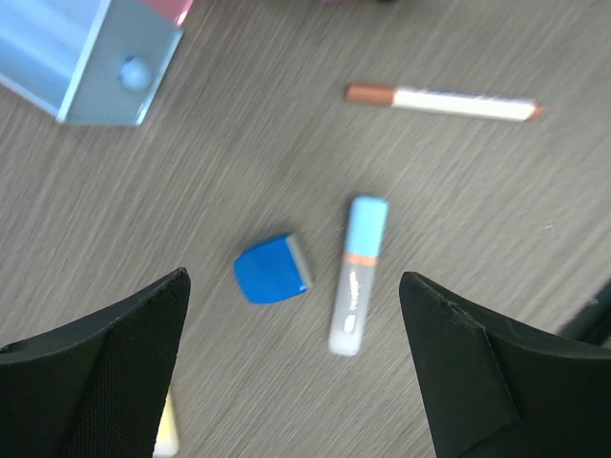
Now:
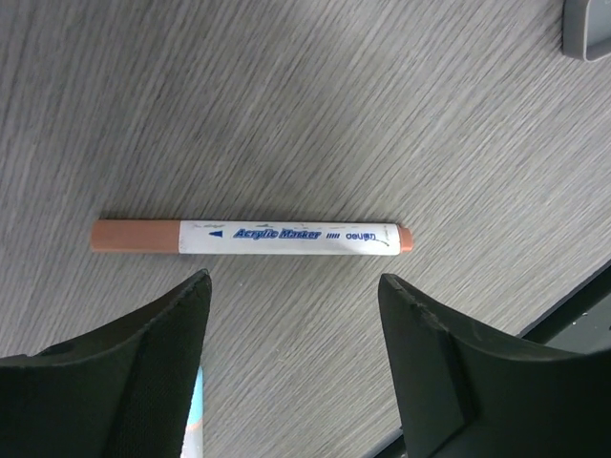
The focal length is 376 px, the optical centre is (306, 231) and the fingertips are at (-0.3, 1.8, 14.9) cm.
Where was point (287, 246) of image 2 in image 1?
[455, 104]
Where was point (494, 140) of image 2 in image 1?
out of view
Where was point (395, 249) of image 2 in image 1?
[522, 118]
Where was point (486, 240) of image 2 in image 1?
out of view
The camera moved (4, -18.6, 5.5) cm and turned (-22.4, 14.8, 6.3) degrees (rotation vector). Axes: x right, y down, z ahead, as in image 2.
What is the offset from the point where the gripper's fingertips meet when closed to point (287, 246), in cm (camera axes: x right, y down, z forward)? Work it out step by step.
In image 1: (455, 104)
Lens distortion: small
Corrected for the turn = (455, 104) rotated by (22.4, -14.8, -6.3) degrees = (347, -93)
Parallax in y = -93 - 246 = -339 px
Pixels from centre = -93 - 231 = -324 px
Depth = (focal length * move down - pixels from centre * move ahead) / parallax = (376 * (-18.6) - (-324) * 5.5) / (-339) = (-6993.6 - (-1782)) / (-339) = -5211.6 / (-339) = 15.4 cm
Right of the camera = (x - centre x) * depth / focal length = (287 - 306) * 15.4 / 376 = -0.8 cm
Down from the camera = (y - centre y) * depth / focal length = (246 - 231) * 15.4 / 376 = 0.6 cm
From the fingertips = (right, down, depth) - fingertips = (-0.8, 0.6, 15.4) - (-0.3, 1.8, 14.9) = (-0.5, -1.2, 0.5) cm
Between the fingers? maybe
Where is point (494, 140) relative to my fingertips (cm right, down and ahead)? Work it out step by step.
In image 1: out of view, so can't triangulate
Depth by eye: about 14.5 cm
Right of the camera = (x - centre x) * depth / focal length = (494 - 306) * 14.5 / 376 = 7.2 cm
Down from the camera = (y - centre y) * depth / focal length = (140 - 231) * 14.5 / 376 = -3.5 cm
From the fingertips = (right, down, depth) - fingertips = (7.2, -3.5, 14.5) - (-0.3, 1.8, 14.9) = (7.5, -5.3, -0.4) cm
Between the fingers? no
